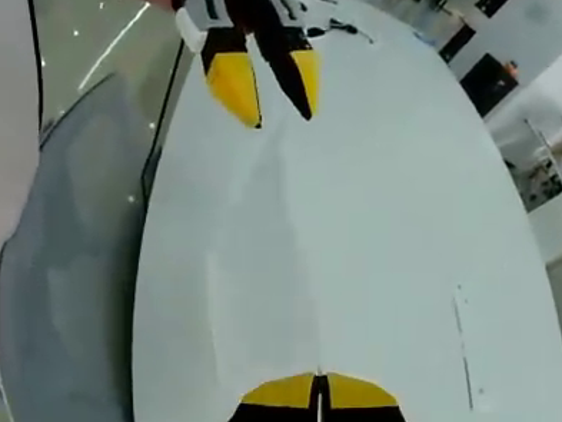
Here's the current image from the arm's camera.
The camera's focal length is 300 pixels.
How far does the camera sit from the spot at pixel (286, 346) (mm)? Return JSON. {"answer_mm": 378}
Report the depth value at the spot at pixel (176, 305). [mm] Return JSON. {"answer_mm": 359}
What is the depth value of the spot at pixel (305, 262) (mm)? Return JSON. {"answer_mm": 454}
